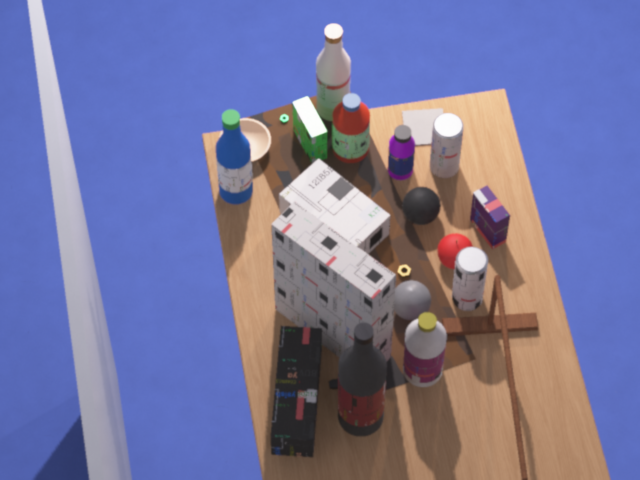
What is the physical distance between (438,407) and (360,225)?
34.2 cm

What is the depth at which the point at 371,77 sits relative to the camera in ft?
15.52

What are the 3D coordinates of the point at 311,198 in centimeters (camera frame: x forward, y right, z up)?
(341.7, -1.5, 7.1)

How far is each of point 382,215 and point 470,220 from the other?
170mm

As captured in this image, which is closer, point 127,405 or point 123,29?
point 127,405

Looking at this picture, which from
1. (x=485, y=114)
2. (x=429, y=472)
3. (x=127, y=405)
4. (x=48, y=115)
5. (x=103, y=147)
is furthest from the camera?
(x=103, y=147)

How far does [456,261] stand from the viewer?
129.09 inches

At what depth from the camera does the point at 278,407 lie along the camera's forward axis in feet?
10.54

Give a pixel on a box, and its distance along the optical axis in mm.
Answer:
[489, 217], 3378 mm

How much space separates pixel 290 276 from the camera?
3233 mm

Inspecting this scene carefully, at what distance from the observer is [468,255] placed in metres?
3.28

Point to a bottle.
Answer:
[401,153]

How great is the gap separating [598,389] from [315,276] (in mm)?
1333

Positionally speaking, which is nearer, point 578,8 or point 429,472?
point 429,472

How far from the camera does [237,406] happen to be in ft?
14.10

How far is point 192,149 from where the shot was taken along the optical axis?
182.23 inches

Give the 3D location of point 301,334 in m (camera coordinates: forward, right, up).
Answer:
(3.280, -0.030, -0.156)

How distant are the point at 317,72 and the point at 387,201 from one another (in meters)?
0.26

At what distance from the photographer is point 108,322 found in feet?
14.44
